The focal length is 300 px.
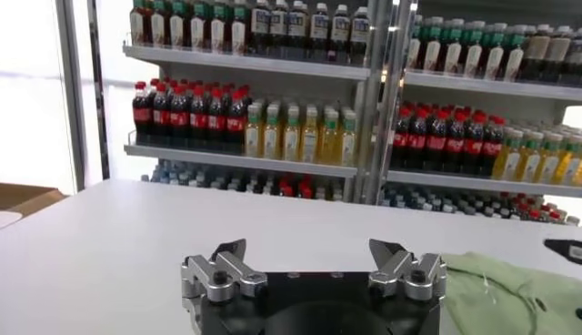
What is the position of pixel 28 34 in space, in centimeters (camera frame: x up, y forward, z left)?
(79.4, 171.7, 151.1)

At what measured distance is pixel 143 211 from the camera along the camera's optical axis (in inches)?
19.55

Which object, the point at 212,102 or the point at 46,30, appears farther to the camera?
the point at 46,30

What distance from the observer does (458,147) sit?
1115 millimetres

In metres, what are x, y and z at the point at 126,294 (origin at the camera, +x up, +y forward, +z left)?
(-0.131, 0.321, 0.177)

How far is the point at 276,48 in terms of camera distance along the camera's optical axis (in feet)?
3.546

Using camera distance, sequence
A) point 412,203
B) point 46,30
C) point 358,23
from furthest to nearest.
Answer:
point 46,30, point 412,203, point 358,23

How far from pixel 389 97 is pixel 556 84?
0.666 m

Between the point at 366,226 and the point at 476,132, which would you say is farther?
the point at 476,132

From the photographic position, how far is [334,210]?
1.869ft

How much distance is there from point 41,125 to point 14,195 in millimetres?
452

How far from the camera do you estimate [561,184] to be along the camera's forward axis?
44.85 inches

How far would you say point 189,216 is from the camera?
19.63 inches

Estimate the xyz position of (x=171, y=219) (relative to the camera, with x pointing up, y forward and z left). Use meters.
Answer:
(-0.076, 0.480, 0.192)

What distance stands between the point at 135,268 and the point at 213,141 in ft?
2.713

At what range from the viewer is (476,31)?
1.052 meters

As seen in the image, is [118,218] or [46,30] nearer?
[118,218]

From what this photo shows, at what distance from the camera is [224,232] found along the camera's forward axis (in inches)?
18.11

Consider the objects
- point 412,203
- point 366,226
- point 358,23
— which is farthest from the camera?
point 412,203

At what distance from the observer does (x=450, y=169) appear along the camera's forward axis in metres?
1.148

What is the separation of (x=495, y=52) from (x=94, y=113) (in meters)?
2.094

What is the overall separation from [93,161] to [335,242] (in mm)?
1981

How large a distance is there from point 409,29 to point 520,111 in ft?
2.957
